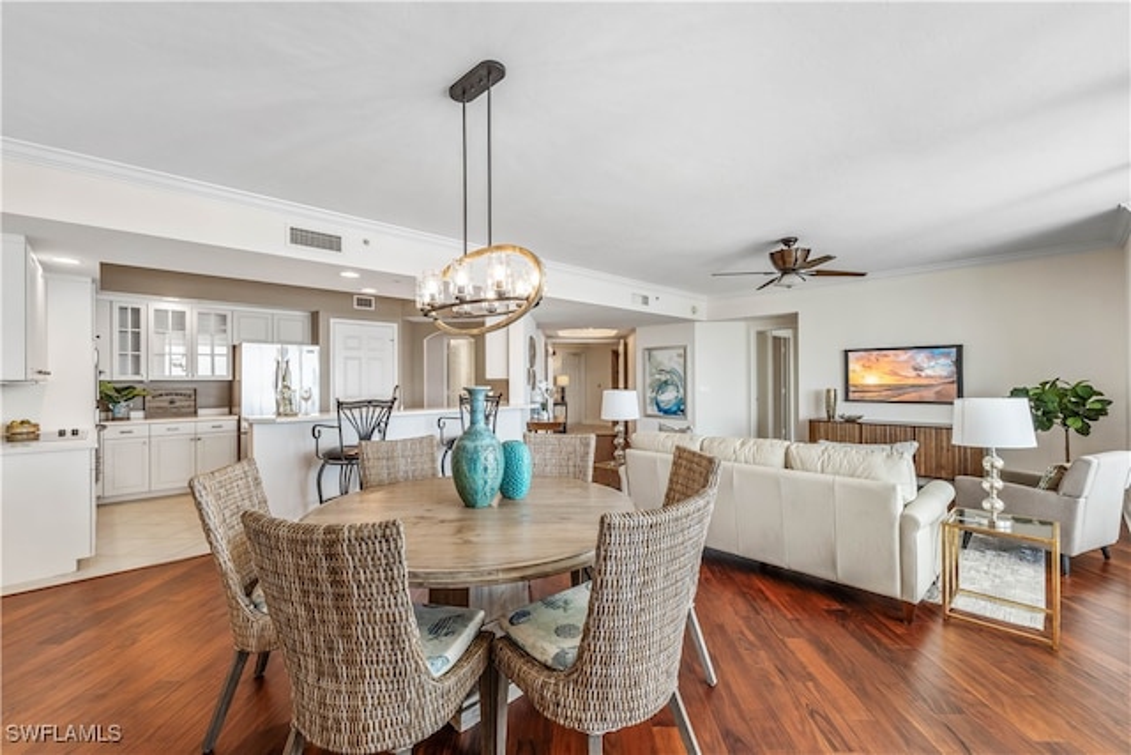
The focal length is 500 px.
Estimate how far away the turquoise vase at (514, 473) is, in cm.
224.6
